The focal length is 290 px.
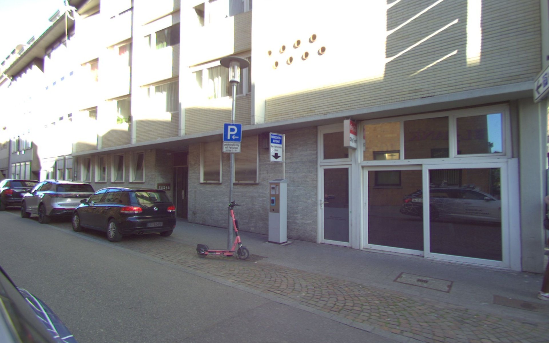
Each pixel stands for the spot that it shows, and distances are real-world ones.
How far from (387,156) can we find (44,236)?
9521mm

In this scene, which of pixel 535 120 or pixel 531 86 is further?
pixel 535 120

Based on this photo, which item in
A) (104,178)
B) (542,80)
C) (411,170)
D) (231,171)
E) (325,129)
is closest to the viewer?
(542,80)

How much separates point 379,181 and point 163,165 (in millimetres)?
9961

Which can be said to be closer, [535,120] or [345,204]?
[535,120]

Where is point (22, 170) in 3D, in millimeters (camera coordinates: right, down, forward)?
(-21724, 18, 24968)

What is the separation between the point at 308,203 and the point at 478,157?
12.6 ft

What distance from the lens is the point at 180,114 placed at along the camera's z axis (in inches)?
414

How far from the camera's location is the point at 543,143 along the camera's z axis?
4974 mm

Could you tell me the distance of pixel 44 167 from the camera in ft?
70.4

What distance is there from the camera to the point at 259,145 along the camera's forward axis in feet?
29.4

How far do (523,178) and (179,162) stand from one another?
528 inches

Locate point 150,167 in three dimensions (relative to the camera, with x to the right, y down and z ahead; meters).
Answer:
(-5.54, -0.13, 13.15)

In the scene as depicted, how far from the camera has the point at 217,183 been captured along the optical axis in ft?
34.1

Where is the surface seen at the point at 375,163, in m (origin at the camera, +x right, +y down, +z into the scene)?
(2.48, -0.17, 6.74)

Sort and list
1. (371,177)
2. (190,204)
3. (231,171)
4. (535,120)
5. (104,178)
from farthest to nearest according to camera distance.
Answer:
1. (104,178)
2. (190,204)
3. (231,171)
4. (371,177)
5. (535,120)

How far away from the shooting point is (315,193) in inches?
296

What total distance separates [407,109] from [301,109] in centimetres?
267

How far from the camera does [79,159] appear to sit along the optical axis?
17386mm

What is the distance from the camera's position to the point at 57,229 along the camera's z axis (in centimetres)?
956

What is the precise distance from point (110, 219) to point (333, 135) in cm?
643

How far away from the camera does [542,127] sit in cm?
497

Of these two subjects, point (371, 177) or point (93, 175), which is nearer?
point (371, 177)
